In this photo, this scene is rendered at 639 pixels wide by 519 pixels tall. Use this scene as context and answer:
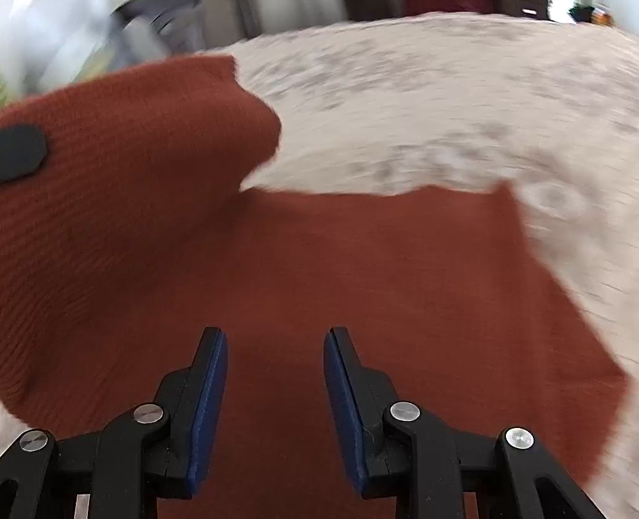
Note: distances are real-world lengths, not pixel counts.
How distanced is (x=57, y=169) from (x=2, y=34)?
3.163ft

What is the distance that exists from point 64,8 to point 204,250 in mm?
820

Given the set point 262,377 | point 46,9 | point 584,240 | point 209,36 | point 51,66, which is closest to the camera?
point 262,377

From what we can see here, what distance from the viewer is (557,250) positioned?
0.577 feet

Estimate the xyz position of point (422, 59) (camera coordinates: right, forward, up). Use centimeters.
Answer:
(12.0, 37.8, 21.9)

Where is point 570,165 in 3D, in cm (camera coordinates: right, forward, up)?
(17.0, 21.4, 5.9)

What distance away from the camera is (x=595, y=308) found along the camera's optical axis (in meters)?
0.15

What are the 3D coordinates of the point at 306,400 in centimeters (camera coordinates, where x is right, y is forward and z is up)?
(-0.4, 14.2, -5.4)

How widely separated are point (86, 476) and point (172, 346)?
0.10 meters

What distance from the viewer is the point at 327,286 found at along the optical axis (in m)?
0.18

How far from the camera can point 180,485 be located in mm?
62

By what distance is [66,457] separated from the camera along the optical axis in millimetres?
61

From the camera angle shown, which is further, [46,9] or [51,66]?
[51,66]

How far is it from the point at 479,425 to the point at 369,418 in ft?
0.24

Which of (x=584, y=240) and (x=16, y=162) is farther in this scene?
(x=584, y=240)

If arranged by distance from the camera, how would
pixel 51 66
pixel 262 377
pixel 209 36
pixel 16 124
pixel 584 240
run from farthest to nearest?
1. pixel 209 36
2. pixel 51 66
3. pixel 584 240
4. pixel 262 377
5. pixel 16 124

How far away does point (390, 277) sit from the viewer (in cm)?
18.1

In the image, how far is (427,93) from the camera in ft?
1.04

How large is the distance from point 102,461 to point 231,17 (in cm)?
92.1

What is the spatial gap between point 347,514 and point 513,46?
474 mm

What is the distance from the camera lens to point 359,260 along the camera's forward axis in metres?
0.19

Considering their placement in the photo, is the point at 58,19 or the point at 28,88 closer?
the point at 58,19

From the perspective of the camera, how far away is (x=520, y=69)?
12.61 inches
